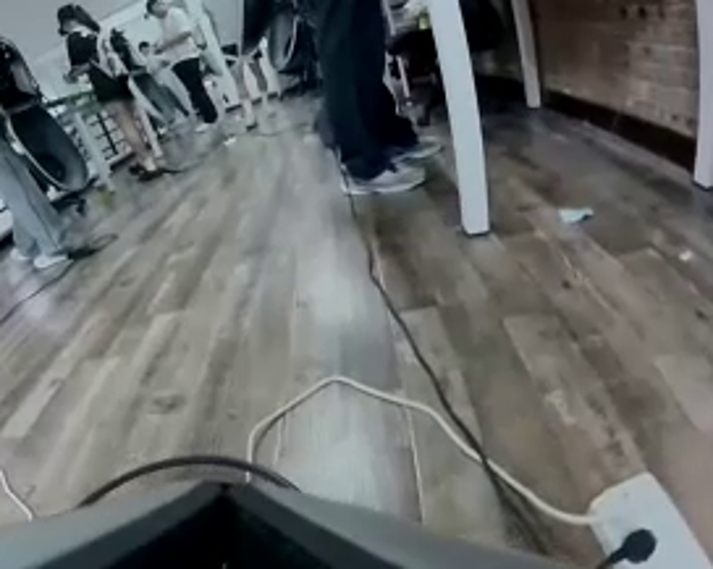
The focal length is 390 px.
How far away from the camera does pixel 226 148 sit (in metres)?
2.98

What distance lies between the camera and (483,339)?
2.359ft

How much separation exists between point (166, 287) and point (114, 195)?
6.807 feet

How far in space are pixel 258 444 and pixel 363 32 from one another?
3.868 feet

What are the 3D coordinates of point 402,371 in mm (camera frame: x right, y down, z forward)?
(81, 147, 688)

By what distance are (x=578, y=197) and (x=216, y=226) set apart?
4.058ft

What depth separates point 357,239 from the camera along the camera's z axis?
113.4cm

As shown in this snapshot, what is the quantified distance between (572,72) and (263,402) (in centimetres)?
183.2

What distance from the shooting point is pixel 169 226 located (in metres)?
1.62

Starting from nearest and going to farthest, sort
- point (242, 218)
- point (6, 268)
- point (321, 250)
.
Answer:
point (321, 250) < point (242, 218) < point (6, 268)

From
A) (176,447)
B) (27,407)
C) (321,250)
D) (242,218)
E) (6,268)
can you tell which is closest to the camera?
(176,447)

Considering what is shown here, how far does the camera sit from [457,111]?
2.856ft

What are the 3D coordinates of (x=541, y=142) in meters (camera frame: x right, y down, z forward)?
(0.739, -0.535, 1.520)

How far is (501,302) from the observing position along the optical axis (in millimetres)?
792

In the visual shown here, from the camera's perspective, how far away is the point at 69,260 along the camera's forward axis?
1.56 meters

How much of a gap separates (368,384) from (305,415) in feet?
0.39

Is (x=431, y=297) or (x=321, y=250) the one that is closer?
(x=431, y=297)

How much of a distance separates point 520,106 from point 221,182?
168.9 centimetres

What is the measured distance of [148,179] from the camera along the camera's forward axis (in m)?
2.81

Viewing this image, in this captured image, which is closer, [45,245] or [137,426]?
[137,426]

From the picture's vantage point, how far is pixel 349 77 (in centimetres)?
116.9

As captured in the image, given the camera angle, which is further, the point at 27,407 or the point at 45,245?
the point at 45,245

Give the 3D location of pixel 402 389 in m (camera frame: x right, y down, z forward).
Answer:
(0.079, 0.170, 0.654)
